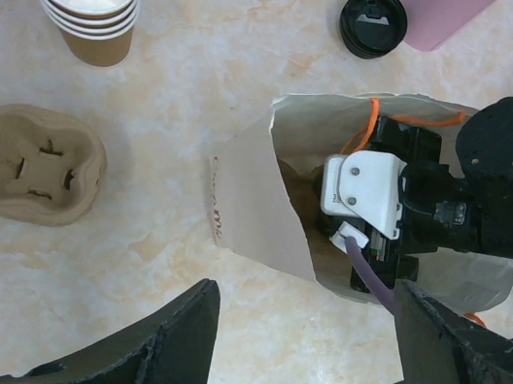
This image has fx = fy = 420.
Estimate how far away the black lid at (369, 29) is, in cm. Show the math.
Actual size ≈ 9.7 cm
Edges: (340, 29), (406, 29)
Apparent size = 406 - 340 = 66 px
Depth = focal length × actual size / apparent size = 420 × 9.7 / 66 = 61.7 cm
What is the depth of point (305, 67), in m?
0.57
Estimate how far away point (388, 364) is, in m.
0.57
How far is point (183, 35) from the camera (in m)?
0.52
